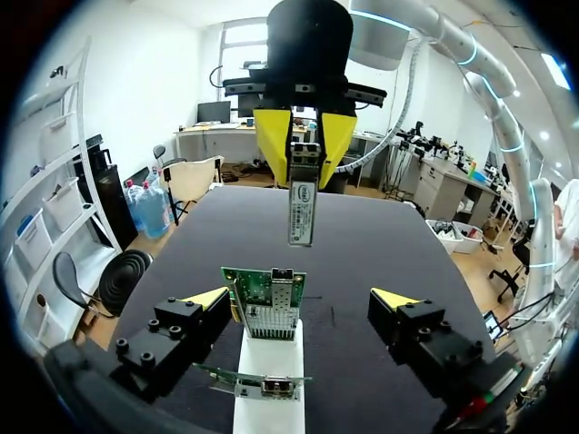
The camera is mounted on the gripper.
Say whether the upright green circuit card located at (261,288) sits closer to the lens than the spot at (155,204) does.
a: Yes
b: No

a

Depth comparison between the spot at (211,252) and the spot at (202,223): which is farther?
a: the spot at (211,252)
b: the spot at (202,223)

b

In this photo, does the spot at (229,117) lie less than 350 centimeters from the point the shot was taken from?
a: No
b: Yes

b

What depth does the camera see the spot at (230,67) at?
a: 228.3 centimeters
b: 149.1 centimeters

a

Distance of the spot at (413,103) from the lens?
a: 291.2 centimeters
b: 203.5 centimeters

b

